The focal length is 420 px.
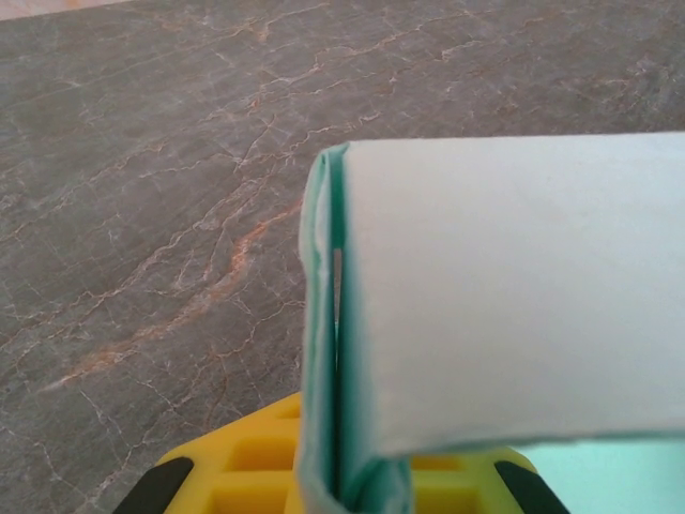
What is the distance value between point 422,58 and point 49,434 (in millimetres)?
311

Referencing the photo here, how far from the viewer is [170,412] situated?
6.73 inches

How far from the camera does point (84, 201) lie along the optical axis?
0.230m

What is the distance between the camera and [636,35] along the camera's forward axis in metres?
0.322

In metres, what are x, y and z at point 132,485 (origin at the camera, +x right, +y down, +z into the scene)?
(-0.077, 0.086, 0.157)

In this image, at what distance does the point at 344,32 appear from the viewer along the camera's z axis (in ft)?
1.055

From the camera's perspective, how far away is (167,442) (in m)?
0.165

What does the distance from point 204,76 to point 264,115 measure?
2.39 inches

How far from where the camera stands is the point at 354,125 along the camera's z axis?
10.42 inches

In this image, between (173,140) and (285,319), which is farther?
(173,140)

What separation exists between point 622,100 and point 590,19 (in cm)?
10.1

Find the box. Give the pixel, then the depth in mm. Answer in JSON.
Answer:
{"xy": [514, 290], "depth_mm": 70}

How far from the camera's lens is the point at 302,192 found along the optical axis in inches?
9.23

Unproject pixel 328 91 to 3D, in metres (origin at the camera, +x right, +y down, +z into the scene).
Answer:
(-0.006, -0.112, 0.283)

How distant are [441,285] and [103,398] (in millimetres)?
164

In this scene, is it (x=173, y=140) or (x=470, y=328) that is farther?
(x=173, y=140)

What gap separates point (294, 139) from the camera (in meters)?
0.257

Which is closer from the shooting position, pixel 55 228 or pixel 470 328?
pixel 470 328
